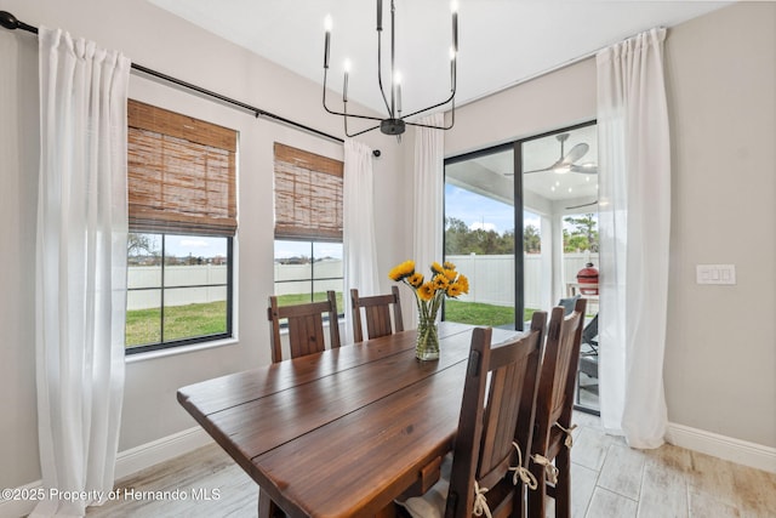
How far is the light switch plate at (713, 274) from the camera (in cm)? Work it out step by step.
Edge pixels: (695, 274), (735, 274)
Real size ≈ 25.9 cm
Size in pixels = 735 - 695 = 40 px
Focal length ≈ 320 px
Distance = focal length × real size / size in pixels = 320 × 25.9 / 40 = 207.2 cm
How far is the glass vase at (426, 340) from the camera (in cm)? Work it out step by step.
Edge pixels: (426, 318), (426, 361)
Real size ≈ 22.5 cm
Size in pixels = 361 - 318 = 43 px
Distance = focal length × real size / size in pixels = 320 × 22.5 / 43 = 167.4 cm
